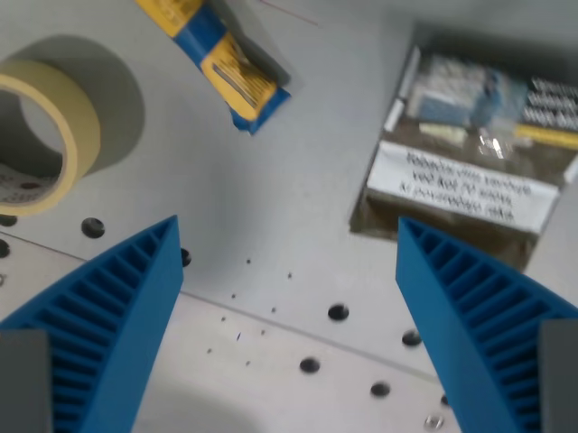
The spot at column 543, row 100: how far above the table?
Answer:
It's 1.2 inches up.
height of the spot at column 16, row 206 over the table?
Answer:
Its height is 2.1 inches.
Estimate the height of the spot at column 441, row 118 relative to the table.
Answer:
Its height is 0.9 inches.
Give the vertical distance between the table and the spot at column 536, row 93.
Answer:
Its height is 1.2 inches.
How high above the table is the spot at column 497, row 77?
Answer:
Its height is 1.2 inches.
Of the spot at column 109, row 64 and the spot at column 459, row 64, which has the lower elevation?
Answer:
It's the spot at column 109, row 64.
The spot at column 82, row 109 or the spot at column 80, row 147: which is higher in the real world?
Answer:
The spot at column 80, row 147 is higher.
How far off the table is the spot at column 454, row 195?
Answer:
Its height is 0.0 inches.
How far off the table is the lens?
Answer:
It's 15.2 inches up.
